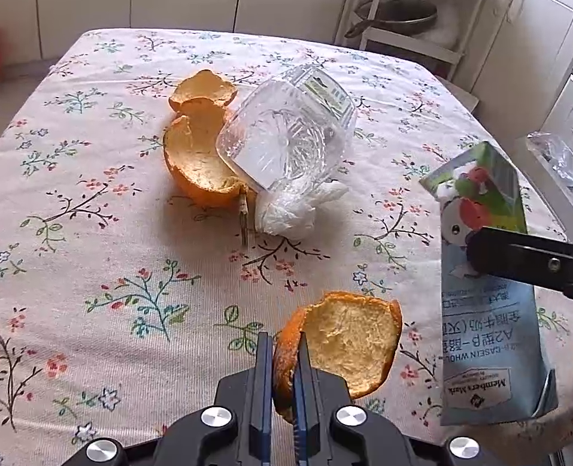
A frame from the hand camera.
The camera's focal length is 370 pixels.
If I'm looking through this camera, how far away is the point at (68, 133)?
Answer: approx. 24.0 cm
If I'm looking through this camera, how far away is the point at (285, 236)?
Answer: approx. 20.6 cm
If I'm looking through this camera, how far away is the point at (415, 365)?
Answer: approx. 16.7 cm
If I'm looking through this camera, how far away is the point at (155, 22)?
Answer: approx. 107.6 cm
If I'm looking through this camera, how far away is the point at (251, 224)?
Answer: approx. 21.2 cm
